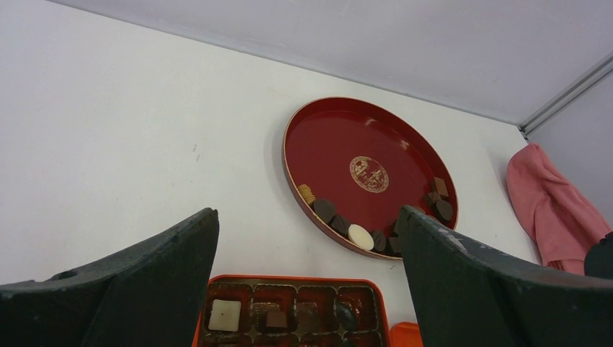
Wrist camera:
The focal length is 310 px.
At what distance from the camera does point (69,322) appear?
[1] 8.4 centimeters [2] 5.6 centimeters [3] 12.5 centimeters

2

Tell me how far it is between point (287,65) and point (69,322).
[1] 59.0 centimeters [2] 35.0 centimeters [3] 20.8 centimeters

1

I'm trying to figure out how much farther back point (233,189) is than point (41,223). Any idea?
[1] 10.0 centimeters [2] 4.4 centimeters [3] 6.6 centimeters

1

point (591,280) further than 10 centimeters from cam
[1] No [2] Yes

1

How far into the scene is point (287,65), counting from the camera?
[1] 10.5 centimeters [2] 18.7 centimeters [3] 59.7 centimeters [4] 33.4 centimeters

3

